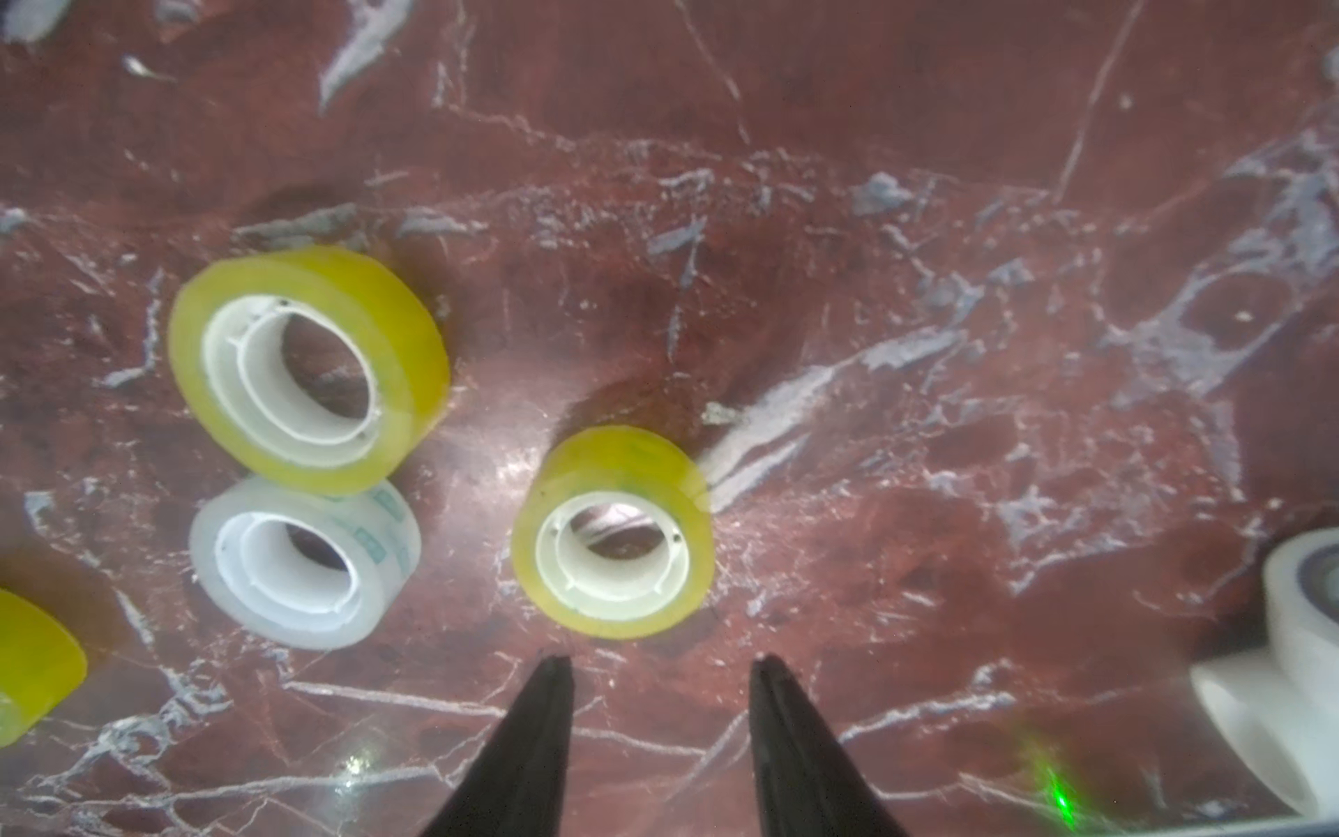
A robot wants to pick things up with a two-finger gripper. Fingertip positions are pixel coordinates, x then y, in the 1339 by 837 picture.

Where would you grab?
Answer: [[482, 499], [752, 547]]

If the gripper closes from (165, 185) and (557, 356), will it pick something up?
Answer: No

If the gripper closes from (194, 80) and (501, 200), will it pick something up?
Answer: No

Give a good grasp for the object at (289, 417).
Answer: [[172, 473], [474, 541]]

